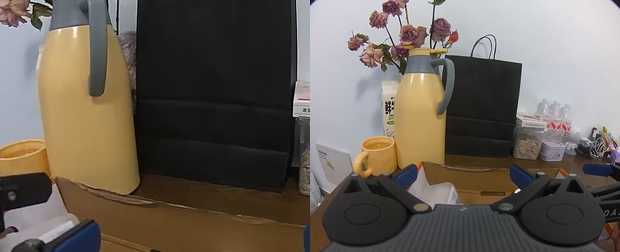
In the depth comparison of point column 27, row 121 and point column 255, row 228, the closer one is point column 255, row 228.
From the camera's viewpoint, the closer of point column 96, row 9 and point column 239, row 9 is point column 96, row 9.
Out of point column 94, row 5 and point column 234, row 250, the one further from the camera is point column 94, row 5.
